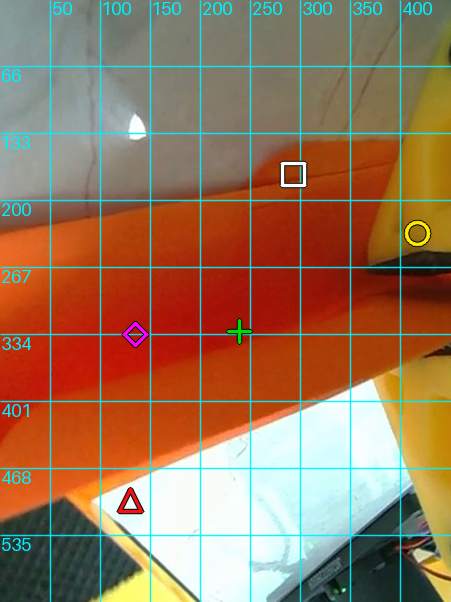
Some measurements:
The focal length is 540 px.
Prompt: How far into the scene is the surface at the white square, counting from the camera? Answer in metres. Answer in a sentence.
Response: It's 0.071 metres away.

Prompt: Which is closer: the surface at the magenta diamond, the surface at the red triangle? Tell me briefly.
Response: the surface at the magenta diamond

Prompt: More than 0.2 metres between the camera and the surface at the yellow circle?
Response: no

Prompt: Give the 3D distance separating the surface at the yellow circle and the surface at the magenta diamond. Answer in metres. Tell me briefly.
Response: Around 0.039 metres, point to point.

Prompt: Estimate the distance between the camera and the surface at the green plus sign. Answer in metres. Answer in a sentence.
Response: It's roughly 0.078 metres from the lens.

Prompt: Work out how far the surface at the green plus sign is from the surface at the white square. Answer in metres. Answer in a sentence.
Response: That's roughly 0.023 metres.

